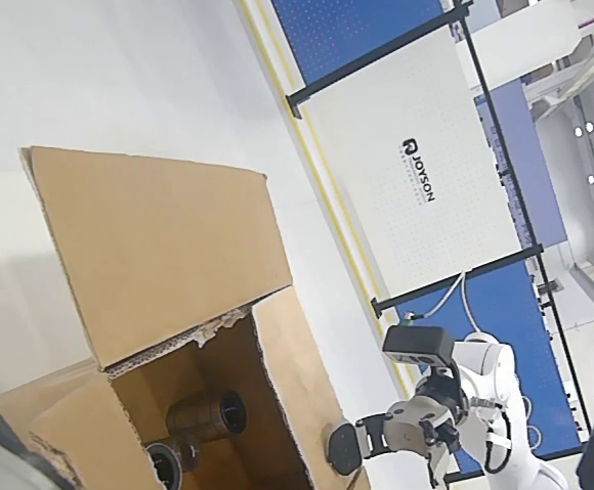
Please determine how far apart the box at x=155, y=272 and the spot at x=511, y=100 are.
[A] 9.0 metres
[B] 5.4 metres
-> B
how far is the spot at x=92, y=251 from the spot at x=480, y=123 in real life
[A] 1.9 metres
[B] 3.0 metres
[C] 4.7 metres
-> B
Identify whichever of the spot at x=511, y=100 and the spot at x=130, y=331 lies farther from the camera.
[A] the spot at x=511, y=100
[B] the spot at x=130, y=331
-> A
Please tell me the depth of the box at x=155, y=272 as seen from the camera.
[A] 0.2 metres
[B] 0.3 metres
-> B
